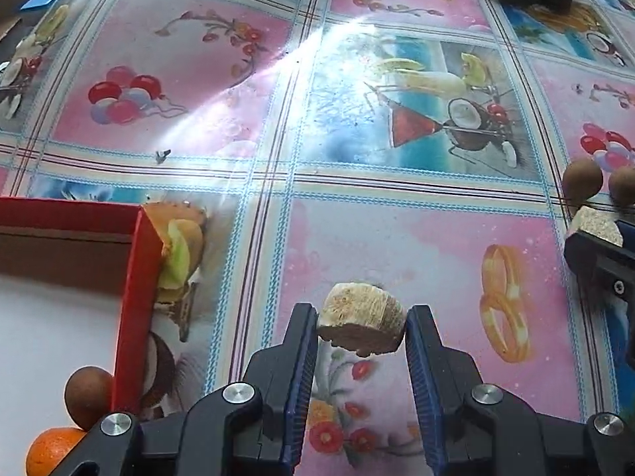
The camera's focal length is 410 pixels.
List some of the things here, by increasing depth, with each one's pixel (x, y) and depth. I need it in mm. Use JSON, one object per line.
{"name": "brown round nut", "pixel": [87, 392], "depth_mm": 104}
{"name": "brown round nut", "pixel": [582, 177], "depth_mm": 186}

